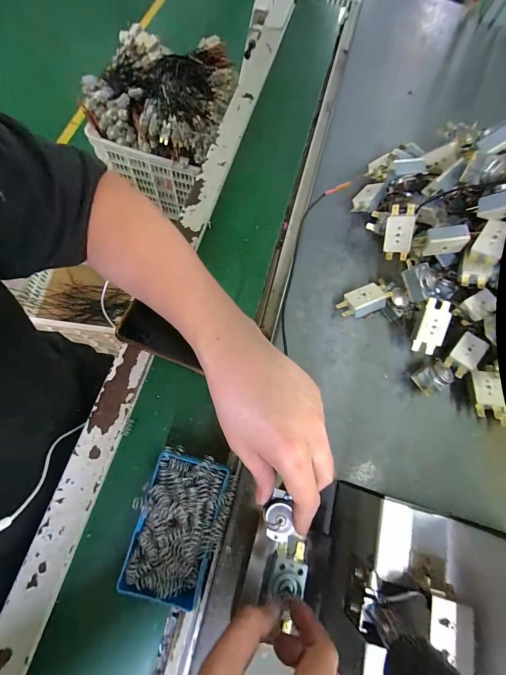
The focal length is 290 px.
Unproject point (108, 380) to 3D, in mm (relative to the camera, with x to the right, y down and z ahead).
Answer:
(-161, 48, 320)

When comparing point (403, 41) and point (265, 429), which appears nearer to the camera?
point (265, 429)

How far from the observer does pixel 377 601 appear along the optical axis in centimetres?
19.2

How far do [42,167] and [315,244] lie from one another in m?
0.284

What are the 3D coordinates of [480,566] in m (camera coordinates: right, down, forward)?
(0.154, 0.155, 0.194)

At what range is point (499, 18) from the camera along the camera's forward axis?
1.994 feet

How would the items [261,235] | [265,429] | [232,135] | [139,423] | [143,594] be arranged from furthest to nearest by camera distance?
[232,135] → [261,235] → [139,423] → [143,594] → [265,429]

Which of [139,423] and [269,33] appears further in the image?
[269,33]

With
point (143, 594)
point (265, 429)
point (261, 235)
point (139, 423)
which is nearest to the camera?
point (265, 429)

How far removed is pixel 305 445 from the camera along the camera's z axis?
18.5 cm

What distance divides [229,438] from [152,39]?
3.716 feet

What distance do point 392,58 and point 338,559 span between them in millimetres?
899

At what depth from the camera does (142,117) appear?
2.709 ft

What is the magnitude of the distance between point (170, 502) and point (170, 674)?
14.2 cm

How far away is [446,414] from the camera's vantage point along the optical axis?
320 millimetres

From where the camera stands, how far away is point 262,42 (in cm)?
54.9

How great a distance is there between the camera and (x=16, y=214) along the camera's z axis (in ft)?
0.636

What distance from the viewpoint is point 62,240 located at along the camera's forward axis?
0.222m

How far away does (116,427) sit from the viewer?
11.94 inches

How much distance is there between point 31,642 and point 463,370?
0.487m

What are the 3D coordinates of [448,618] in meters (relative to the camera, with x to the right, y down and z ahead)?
(0.115, 0.165, 0.168)

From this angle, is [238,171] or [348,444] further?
[238,171]

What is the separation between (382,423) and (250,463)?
0.574ft
